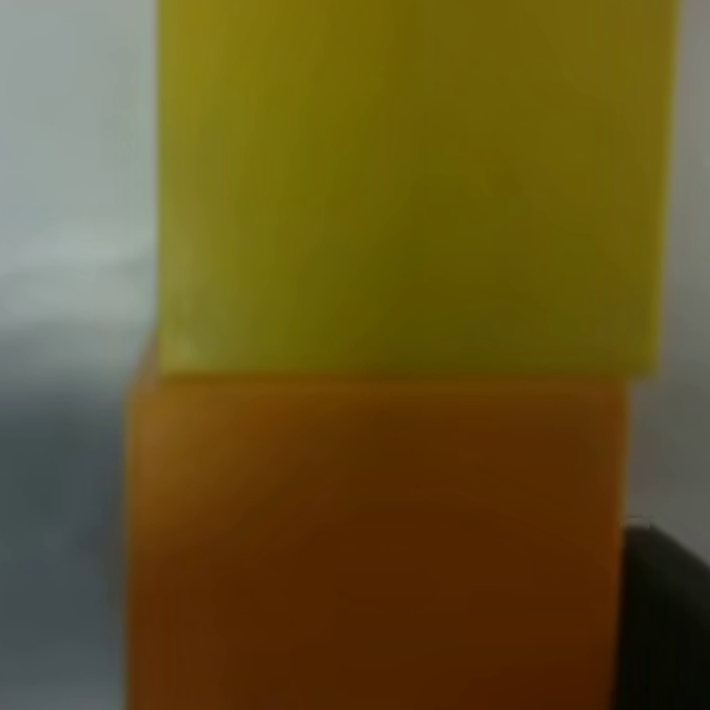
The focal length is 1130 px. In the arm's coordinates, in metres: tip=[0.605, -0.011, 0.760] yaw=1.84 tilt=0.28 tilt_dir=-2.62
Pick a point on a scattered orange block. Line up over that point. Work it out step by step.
Scattered orange block: pixel (373, 562)
Going straight down, the gripper lands at: (268, 605)
Offset right in the picture ~ 0.010 m
Offset up in the picture ~ 0.010 m
Picture right, in the arm's axes = (cos(yaw), sin(yaw)) = (cos(1.84), sin(1.84)) = (-0.266, 0.964)
Picture up, in the arm's axes = (-sin(yaw), cos(yaw)) = (-0.964, -0.266)
Move = offset right * picture right + offset up * picture up = 0.010 * (-0.266, 0.964) + 0.010 * (-0.964, -0.266) = (-0.012, 0.007) m
Target = tip + move = (0.605, -0.011) + (-0.012, 0.007) = (0.593, -0.004) m
Distance to move = sqrt((-0.012)**2 + 0.007**2) = 0.014 m
Lined up before moving (within 0.02 m)? 0.014 < 0.02, so yes
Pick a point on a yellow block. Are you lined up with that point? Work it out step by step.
Yellow block: pixel (413, 119)
Going straight down, the gripper lands at: (268, 605)
Offset right in the picture ~ 0.013 m
Offset up in the picture ~ 0.049 m
Picture right, in the arm's axes = (cos(yaw), sin(yaw)) = (cos(1.84), sin(1.84)) = (-0.266, 0.964)
Picture up, in the arm's axes = (-sin(yaw), cos(yaw)) = (-0.964, -0.266)
Move = offset right * picture right + offset up * picture up = 0.013 * (-0.266, 0.964) + 0.049 * (-0.964, -0.266) = (-0.051, -0.001) m
Target = tip + move = (0.605, -0.011) + (-0.051, -0.001) = (0.554, -0.012) m
Distance to move = sqrt((-0.051)**2 + (-0.001)**2) = 0.051 m
Lined up (within 0.02 m)? 0.051 >= 0.02, so no
